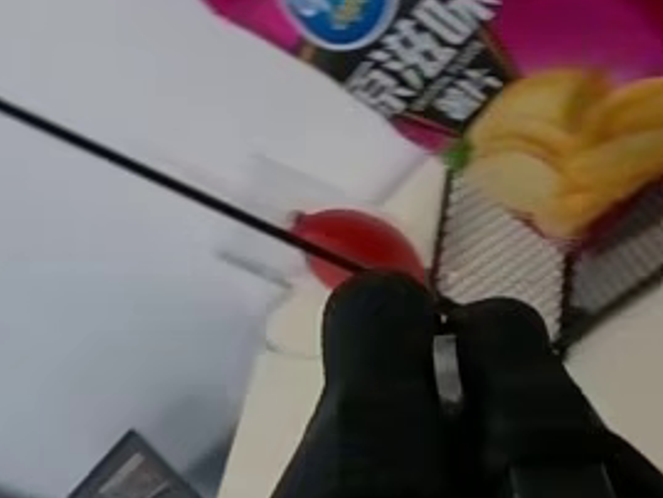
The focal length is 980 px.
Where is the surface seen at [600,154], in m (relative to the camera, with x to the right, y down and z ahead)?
(0.093, -0.032, 0.334)

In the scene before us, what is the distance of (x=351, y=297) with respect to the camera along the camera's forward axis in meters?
0.095

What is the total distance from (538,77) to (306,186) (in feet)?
0.799

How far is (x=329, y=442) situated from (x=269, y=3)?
30.7 cm

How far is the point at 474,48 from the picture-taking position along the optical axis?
318mm

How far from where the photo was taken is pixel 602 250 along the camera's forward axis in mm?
407

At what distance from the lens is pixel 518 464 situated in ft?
0.224

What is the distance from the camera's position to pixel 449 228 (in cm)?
59.0

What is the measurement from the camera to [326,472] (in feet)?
0.223

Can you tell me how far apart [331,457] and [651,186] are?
31.3 centimetres

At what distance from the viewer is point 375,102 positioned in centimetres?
35.3

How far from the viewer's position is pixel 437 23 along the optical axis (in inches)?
12.51

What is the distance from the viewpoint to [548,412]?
0.243 ft

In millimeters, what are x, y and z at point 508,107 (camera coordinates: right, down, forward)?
(61, -48, 330)

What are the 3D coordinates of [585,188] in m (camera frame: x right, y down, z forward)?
(0.092, -0.021, 0.349)
